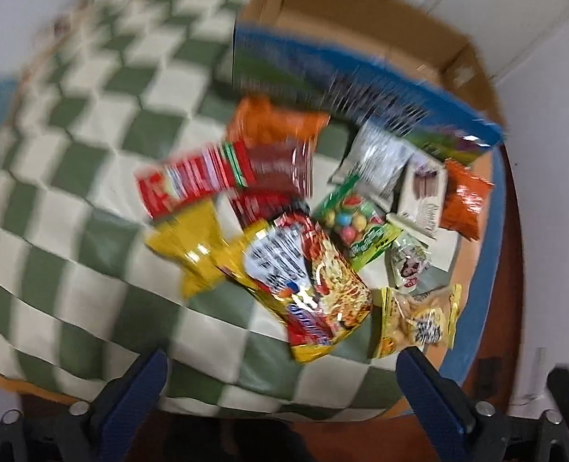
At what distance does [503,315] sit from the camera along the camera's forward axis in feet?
4.190

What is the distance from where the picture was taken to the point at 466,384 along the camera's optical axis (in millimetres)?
1120

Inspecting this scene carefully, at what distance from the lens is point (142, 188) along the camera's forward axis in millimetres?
282

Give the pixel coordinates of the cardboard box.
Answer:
[353, 91]

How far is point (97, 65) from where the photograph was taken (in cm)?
27.0

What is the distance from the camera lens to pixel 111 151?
27.3cm

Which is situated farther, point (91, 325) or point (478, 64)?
point (478, 64)

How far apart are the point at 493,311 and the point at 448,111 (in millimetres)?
1539

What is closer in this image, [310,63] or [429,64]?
[310,63]

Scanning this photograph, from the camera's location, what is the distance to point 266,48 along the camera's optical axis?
23.9 cm

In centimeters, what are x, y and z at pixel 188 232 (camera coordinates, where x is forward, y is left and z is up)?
(28.3, 9.9, 0.0)

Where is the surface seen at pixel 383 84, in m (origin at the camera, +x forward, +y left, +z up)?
(0.256, -0.102, 0.156)

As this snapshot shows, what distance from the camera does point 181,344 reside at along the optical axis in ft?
0.921

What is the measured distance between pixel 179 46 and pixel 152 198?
20.8 cm

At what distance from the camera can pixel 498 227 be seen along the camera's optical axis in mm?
424

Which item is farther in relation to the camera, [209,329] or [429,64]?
[429,64]

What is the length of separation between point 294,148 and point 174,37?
0.236m

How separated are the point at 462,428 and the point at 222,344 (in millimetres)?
272
